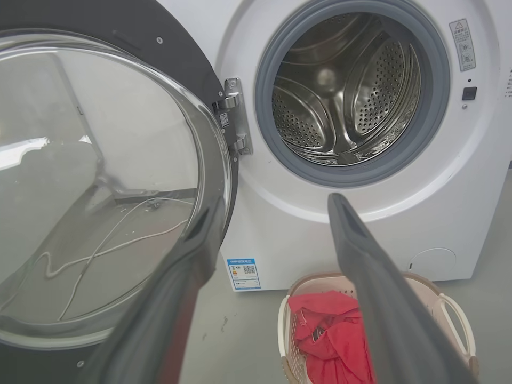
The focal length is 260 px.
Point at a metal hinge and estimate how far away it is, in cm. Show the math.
Position in the image: (229, 107)
Edges: (225, 80), (238, 154)
Apparent span = √((238 − 225)² + (154 − 80)²) = 75 px
Real span ≈ 13.0 cm
Depth = focal length × real span ÷ apparent span = 260 × 13.0 ÷ 75 = 45.1 cm
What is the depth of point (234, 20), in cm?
40.0
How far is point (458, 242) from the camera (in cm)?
57.9
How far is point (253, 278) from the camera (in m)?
0.657
